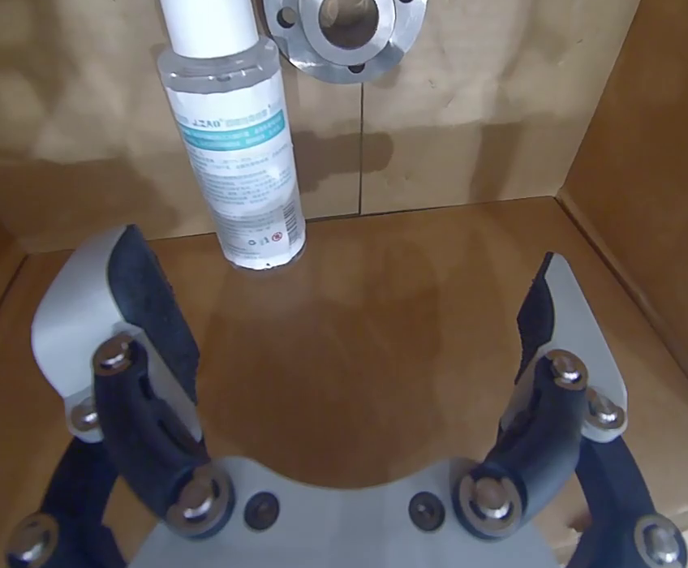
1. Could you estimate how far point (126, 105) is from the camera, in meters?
0.145 m
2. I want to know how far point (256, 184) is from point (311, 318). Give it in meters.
0.061 m
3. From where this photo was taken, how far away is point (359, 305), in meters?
0.171 m
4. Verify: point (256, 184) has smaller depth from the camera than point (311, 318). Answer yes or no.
yes
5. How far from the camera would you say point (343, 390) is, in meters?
0.148 m
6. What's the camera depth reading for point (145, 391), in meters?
0.083 m
